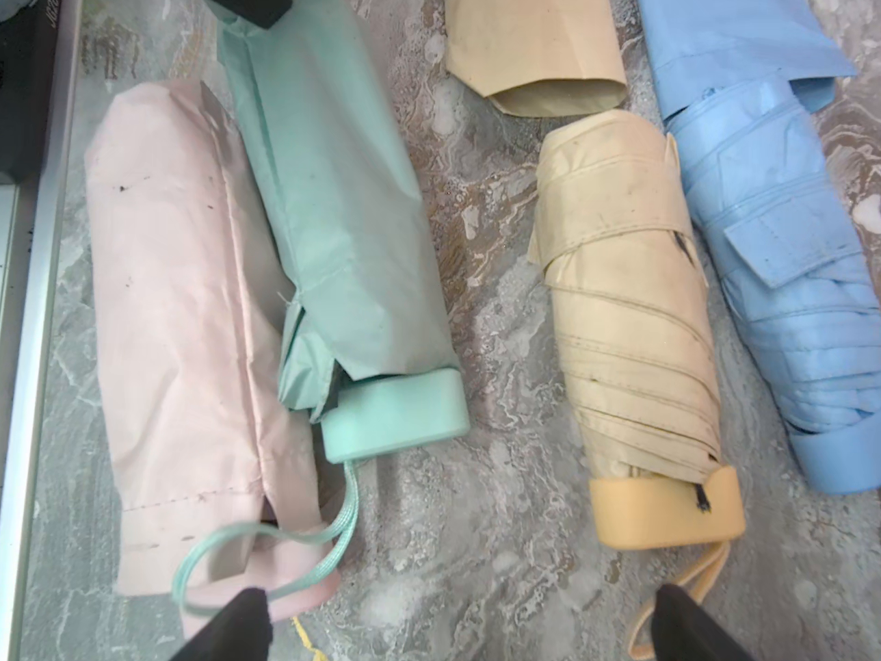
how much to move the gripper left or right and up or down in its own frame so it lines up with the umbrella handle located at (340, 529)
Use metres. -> left: 0.042 m; down: 0.040 m
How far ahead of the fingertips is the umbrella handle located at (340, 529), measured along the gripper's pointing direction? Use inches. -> 2.4 in
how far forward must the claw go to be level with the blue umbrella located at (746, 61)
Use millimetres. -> 198 mm
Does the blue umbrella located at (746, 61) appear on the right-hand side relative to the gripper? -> yes
